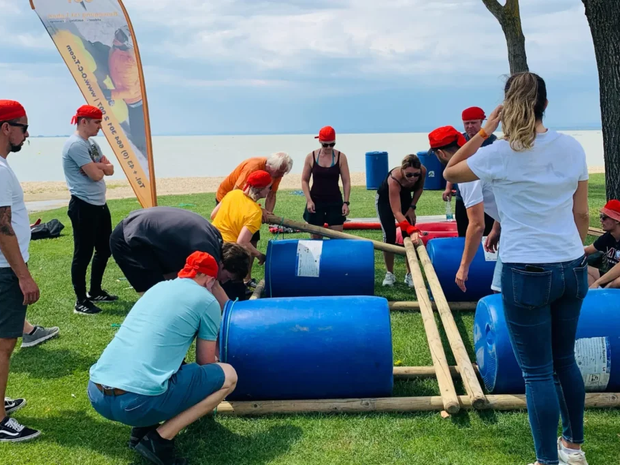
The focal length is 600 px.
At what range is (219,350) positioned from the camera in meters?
4.04

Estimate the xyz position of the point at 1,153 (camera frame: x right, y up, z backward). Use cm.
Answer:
(-191, 49, -375)

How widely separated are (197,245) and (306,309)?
99 centimetres

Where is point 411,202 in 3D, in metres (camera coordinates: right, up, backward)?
(1.22, 0.36, -7.15)

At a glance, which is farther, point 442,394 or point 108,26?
point 108,26

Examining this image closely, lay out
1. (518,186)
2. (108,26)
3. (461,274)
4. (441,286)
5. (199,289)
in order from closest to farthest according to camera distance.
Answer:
(518,186) → (199,289) → (461,274) → (441,286) → (108,26)

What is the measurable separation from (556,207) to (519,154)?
12.2 inches

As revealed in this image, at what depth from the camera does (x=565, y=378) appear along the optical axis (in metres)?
2.93

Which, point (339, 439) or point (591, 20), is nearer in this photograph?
point (339, 439)

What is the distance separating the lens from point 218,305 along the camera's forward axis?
3498 millimetres

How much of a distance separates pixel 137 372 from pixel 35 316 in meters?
3.81

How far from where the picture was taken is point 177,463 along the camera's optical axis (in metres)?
3.36

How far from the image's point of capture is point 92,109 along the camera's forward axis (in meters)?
6.27

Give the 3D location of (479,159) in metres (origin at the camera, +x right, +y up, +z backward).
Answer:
(0.79, 0.34, -2.77)

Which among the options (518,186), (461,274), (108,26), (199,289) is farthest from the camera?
(108,26)

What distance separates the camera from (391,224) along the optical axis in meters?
7.23

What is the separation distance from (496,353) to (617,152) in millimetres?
4428

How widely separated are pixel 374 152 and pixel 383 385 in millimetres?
15025

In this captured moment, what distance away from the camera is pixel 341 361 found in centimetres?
393

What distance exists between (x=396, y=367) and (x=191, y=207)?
12.1m

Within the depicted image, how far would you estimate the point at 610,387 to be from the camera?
157 inches

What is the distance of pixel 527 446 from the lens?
345 cm

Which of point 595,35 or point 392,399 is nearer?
point 392,399
